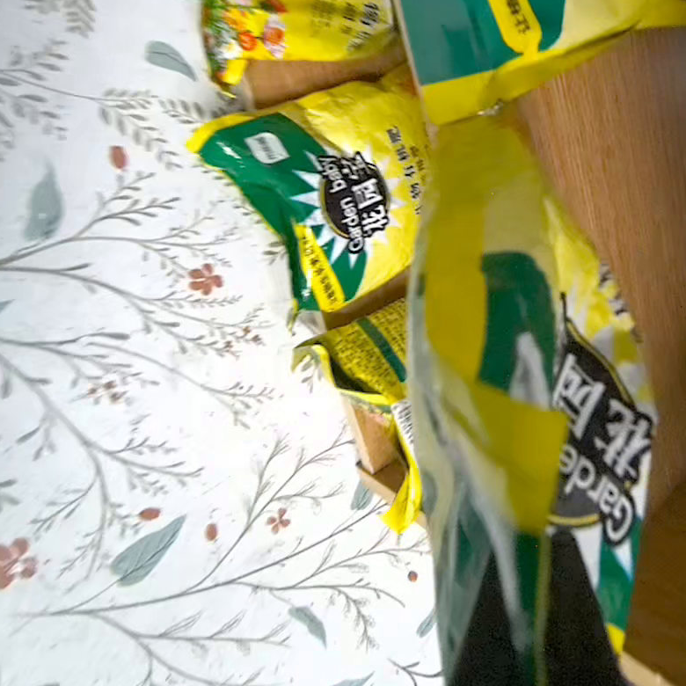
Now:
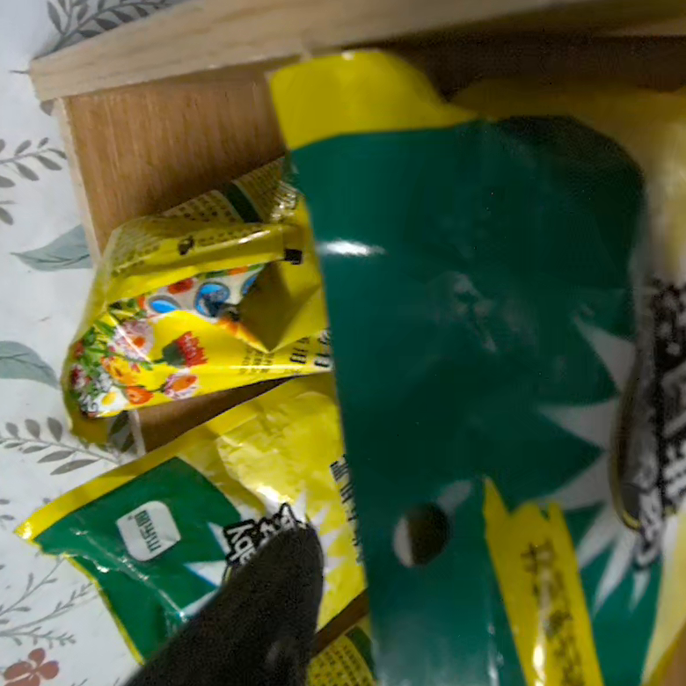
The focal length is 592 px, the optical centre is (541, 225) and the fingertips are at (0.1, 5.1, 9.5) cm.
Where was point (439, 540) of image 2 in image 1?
out of view
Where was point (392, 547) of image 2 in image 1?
out of view
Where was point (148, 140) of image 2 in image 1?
out of view
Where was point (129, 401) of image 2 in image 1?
[242, 48]
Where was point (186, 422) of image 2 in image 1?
[283, 100]
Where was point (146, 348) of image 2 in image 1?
out of view
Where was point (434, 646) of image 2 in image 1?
out of view
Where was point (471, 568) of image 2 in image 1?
out of view
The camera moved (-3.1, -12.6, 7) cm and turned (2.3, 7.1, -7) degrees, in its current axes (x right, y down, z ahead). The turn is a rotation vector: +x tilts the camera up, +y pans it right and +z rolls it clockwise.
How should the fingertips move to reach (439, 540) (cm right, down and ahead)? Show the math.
In image 1: out of view, so can't triangulate
Depth ~ 8.1 cm
Right of the camera ~ -1.4 cm
Down from the camera ~ 4.0 cm
From the fingertips = (right, down, depth) - fingertips = (-1.4, 4.0, 8.1) - (0.1, 5.1, 9.5) = (-1.5, -1.1, -1.4) cm
Would closing now pinch that exact spot? maybe
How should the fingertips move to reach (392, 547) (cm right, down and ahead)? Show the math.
In image 1: out of view, so can't triangulate
Depth ~ 8.1 cm
Right of the camera ~ -2.0 cm
Down from the camera ~ 4.1 cm
From the fingertips = (right, down, depth) - fingertips = (-2.0, 4.1, 8.1) - (0.1, 5.1, 9.5) = (-2.1, -1.0, -1.4) cm
Would closing now pinch that exact spot? maybe
